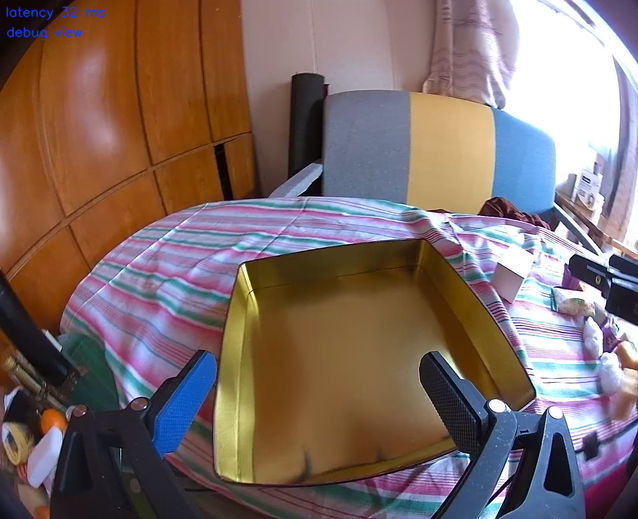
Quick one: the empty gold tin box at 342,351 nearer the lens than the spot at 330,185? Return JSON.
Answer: {"estimate": true}
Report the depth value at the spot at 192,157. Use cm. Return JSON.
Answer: {"estimate_cm": 85.2}
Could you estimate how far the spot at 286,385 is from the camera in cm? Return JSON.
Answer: {"estimate_cm": 23.5}
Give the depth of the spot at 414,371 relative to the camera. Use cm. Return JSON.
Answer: {"estimate_cm": 23.4}
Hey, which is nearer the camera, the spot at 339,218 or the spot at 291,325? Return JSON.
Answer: {"estimate": "spot at 291,325"}
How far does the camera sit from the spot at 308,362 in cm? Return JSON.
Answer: {"estimate_cm": 25.6}
